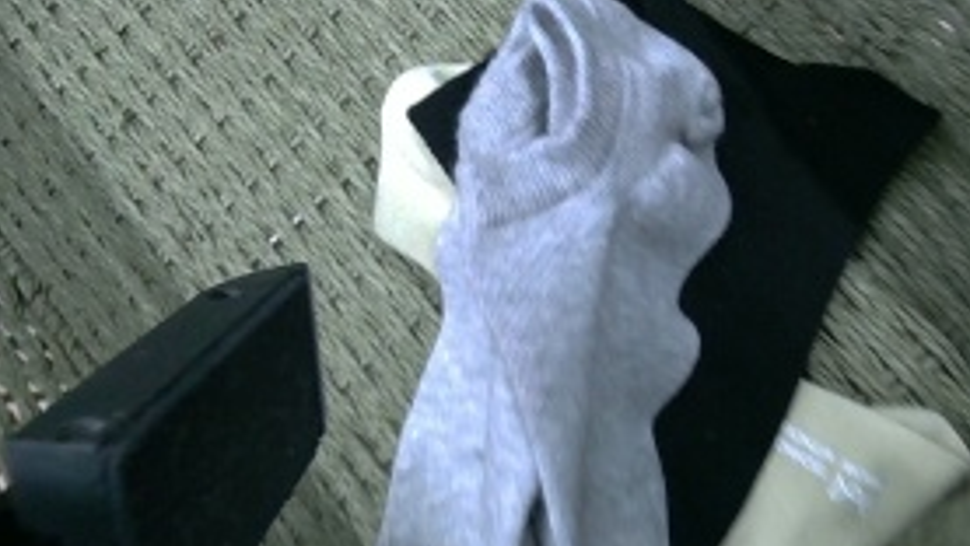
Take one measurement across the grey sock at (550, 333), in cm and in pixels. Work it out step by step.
Actual span ≈ 6.3 cm
Opposite edges: (446, 318), (695, 356)
Apparent span = sqrt((695 - 446)^2 + (356 - 318)^2) = 252 px
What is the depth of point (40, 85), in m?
0.264
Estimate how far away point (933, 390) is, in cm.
20.9
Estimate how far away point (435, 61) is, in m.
0.245
